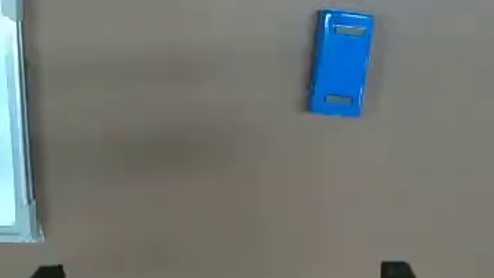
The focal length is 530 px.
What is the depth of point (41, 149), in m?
0.598
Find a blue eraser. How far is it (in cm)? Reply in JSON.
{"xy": [341, 63], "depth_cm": 54.6}
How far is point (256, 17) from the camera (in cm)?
57.3
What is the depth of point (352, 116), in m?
0.560
